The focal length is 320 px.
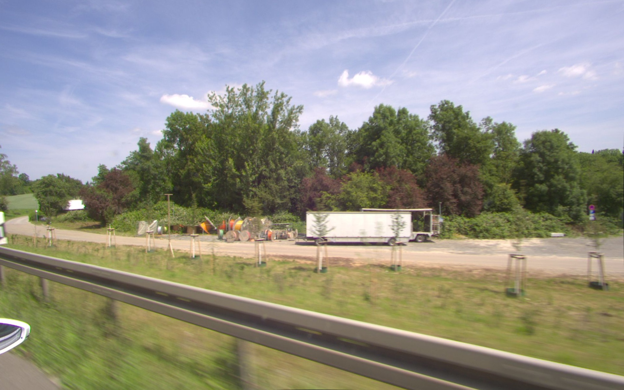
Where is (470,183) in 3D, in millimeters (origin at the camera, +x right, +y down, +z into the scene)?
(20155, -2182, 40608)

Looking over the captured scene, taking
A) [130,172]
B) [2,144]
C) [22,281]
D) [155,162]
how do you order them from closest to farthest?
[22,281] < [155,162] < [130,172] < [2,144]

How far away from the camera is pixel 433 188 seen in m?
39.6

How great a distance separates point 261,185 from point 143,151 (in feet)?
75.3

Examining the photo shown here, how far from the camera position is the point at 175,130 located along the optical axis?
5908 cm

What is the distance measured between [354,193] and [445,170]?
12071 mm

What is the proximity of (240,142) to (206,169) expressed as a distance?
7084 mm

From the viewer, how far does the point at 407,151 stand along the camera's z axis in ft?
154

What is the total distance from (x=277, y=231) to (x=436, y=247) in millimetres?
17995

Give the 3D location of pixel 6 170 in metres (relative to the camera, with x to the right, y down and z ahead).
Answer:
(-68.96, -6.65, 71.87)

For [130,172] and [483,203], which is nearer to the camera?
[483,203]

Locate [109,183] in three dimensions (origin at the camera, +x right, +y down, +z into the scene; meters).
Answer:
(-32.26, -2.67, 50.64)

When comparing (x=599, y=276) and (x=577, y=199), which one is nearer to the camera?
(x=599, y=276)

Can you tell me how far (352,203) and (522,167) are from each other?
25.8 metres

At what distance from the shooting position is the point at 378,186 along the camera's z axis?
37.5 meters

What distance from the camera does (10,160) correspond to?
72759 millimetres

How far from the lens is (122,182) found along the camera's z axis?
52086mm

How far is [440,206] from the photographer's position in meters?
37.9

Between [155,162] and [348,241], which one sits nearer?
[348,241]

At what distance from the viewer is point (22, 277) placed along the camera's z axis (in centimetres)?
578

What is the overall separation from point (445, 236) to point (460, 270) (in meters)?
16.7

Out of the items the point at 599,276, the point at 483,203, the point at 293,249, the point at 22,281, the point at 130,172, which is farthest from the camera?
the point at 130,172

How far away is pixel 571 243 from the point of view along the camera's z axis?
3334cm
